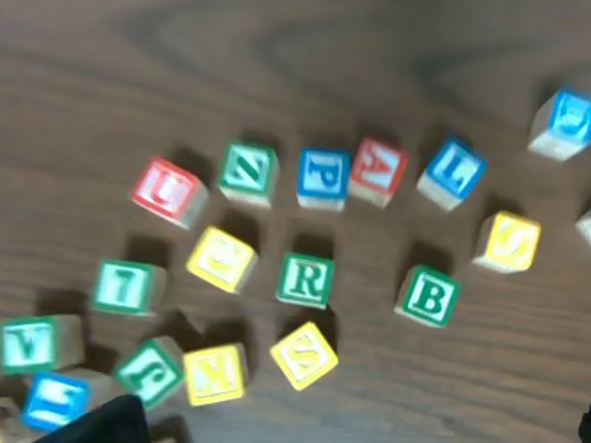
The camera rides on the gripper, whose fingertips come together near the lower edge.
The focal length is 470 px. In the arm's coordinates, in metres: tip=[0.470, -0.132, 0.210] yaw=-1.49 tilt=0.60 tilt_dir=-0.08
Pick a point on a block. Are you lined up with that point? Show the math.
Block: pixel (222, 257)
Where the gripper would land if lowered straight down: (324, 355)
Error right in the image ≈ -0.061 m
Error up in the image ≈ 0.057 m
Image right, in the arm's axes = (cos(yaw), sin(yaw)) = (cos(-1.49), sin(-1.49)) = (0.081, -0.997)
Image up, in the arm's axes = (-sin(yaw), cos(yaw)) = (0.997, 0.081)
Move = error right × image right + error up × image up = -0.061 × (0.081, -0.997) + 0.057 × (0.997, 0.081) = (0.052, 0.065) m
Goal = tip + move = (0.470, -0.132) + (0.052, 0.065) = (0.522, -0.067) m
Length of the move = √(0.052² + 0.065²) = 0.083 m
Lined up (within 0.02 m)? 0.083 ≥ 0.02, so no
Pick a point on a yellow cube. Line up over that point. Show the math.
Yellow cube: pixel (217, 365)
Where the gripper would land if lowered straight down: (324, 355)
Error right in the image ≈ -0.062 m
Error up in the image ≈ -0.006 m
Image right, in the arm's axes = (cos(yaw), sin(yaw)) = (cos(-1.49), sin(-1.49)) = (0.081, -0.997)
Image up, in the arm's axes = (-sin(yaw), cos(yaw)) = (0.997, 0.081)
Move = error right × image right + error up × image up = -0.062 × (0.081, -0.997) + (-0.006) × (0.997, 0.081) = (-0.011, 0.061) m
Goal = tip + move = (0.470, -0.132) + (-0.011, 0.061) = (0.459, -0.071) m
Length of the move = √((-0.011)² + 0.061²) = 0.062 m
Lined up before moving (within 0.02 m)? 0.062 ≥ 0.02, so no
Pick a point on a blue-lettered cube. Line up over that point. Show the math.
Blue-lettered cube: pixel (455, 169)
Where the gripper would land if lowered straight down: (324, 355)
Error right in the image ≈ 0.080 m
Error up in the image ≈ 0.115 m
Image right, in the arm's axes = (cos(yaw), sin(yaw)) = (cos(-1.49), sin(-1.49)) = (0.081, -0.997)
Image up, in the arm's axes = (-sin(yaw), cos(yaw)) = (0.997, 0.081)
Move = error right × image right + error up × image up = 0.080 × (0.081, -0.997) + 0.115 × (0.997, 0.081) = (0.121, -0.070) m
Goal = tip + move = (0.470, -0.132) + (0.121, -0.070) = (0.591, -0.202) m
Length of the move = √(0.121² + (-0.070)²) = 0.140 m
Lined up before moving (within 0.02 m)? 0.140 ≥ 0.02, so no
